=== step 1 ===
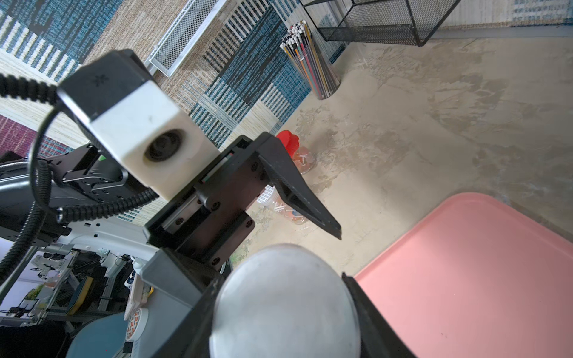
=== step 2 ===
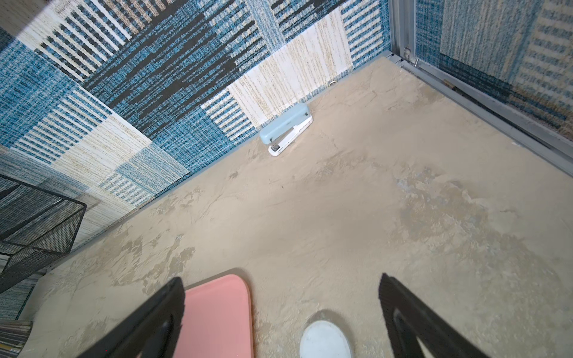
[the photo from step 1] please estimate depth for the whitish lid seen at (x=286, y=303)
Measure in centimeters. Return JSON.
{"result_cm": 8}
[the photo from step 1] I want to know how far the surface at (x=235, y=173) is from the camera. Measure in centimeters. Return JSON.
{"result_cm": 15}
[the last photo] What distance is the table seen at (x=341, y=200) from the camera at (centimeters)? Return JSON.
{"result_cm": 29}
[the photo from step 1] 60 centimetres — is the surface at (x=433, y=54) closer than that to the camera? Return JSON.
{"result": true}
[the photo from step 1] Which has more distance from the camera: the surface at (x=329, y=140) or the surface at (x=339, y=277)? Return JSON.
{"result": "surface at (x=329, y=140)"}
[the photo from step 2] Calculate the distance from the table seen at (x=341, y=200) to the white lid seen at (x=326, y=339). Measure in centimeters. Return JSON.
{"result_cm": 15}
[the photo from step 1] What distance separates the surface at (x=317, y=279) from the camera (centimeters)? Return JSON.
{"result_cm": 8}
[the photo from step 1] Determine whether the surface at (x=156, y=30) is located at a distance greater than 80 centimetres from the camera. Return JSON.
{"result": false}
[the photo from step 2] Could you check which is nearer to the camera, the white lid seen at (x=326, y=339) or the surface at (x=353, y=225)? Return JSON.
{"result": "white lid seen at (x=326, y=339)"}
